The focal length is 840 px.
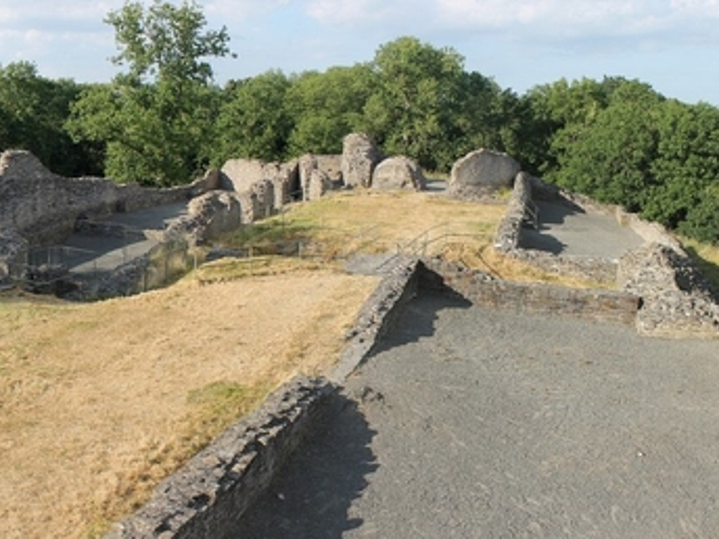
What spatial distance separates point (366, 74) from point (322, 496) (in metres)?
55.6

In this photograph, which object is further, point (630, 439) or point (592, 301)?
point (592, 301)

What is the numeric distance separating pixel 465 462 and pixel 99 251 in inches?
774

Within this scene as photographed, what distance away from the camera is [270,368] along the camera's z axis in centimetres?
1267

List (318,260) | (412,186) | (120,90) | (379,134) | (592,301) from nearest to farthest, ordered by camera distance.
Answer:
(592,301) → (318,260) → (412,186) → (120,90) → (379,134)

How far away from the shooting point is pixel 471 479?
9604 mm

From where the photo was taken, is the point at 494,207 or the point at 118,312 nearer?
the point at 118,312

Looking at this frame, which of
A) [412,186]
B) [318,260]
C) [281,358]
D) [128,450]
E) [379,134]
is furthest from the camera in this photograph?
[379,134]

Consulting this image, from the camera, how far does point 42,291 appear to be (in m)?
20.7

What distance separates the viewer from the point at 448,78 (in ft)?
187

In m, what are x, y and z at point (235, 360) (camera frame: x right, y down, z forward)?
(-2.01, 1.47, 13.39)

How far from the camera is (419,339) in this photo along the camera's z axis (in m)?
14.2

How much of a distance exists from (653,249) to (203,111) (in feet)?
125

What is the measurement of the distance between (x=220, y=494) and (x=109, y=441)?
2.95 metres

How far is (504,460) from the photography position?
400 inches

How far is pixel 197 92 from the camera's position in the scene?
46078mm

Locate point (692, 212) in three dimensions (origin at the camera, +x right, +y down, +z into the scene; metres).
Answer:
(14.73, -2.57, 39.36)

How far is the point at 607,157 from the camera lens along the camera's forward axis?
42174 mm

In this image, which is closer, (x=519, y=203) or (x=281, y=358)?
(x=281, y=358)

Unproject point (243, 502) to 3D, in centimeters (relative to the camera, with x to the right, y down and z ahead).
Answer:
(-117, 235, 838)

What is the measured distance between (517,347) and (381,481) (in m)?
5.50

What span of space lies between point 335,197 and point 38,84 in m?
32.9

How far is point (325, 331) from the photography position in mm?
14566
